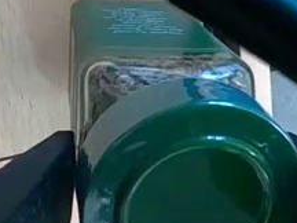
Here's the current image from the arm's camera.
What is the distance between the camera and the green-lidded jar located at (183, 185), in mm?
Close to 85mm.
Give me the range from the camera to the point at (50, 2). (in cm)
Roughly 16.7cm from the viewpoint.
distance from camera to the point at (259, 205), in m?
I'd estimate 0.089m.
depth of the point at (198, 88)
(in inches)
3.3in from the camera.
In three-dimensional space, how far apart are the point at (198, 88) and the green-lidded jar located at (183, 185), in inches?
Estimated: 0.7in.
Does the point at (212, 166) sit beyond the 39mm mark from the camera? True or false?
true
